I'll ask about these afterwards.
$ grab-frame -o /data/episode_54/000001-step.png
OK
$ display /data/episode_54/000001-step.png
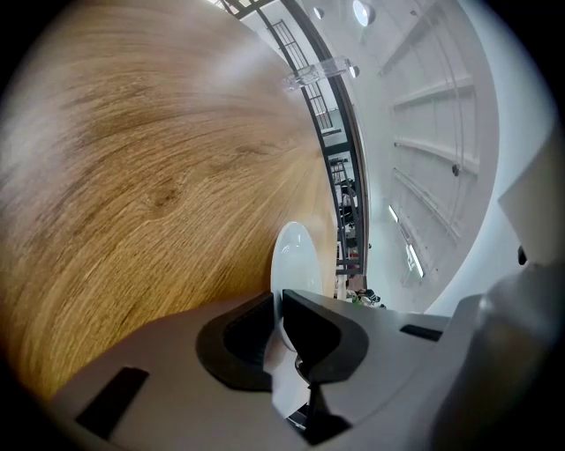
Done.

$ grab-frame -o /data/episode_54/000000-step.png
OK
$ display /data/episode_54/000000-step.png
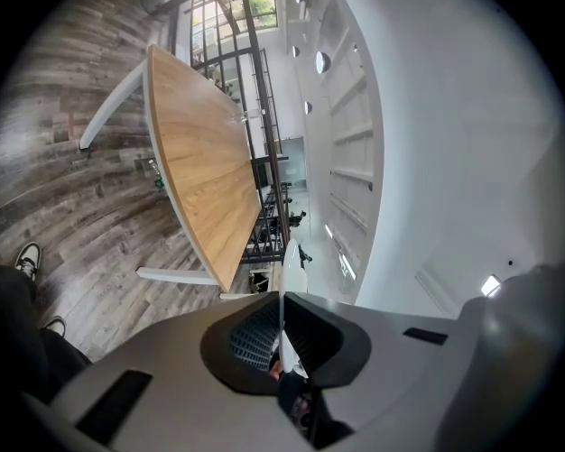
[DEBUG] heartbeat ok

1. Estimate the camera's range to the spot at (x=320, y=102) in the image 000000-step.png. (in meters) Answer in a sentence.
I'd estimate 3.881 metres.
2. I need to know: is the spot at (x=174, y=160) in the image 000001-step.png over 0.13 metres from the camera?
No
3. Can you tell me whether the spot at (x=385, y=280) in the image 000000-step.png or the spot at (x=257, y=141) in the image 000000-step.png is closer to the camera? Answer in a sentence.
The nearer one is the spot at (x=385, y=280) in the image 000000-step.png.
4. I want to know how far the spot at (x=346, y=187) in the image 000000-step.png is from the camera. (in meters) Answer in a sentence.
It's about 4.518 metres away.
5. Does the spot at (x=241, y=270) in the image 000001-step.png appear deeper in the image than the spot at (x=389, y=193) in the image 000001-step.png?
No
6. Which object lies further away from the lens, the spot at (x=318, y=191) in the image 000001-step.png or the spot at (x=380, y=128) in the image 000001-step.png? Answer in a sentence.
The spot at (x=380, y=128) in the image 000001-step.png is the farther one.
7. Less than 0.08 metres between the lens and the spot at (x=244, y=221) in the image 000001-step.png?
No
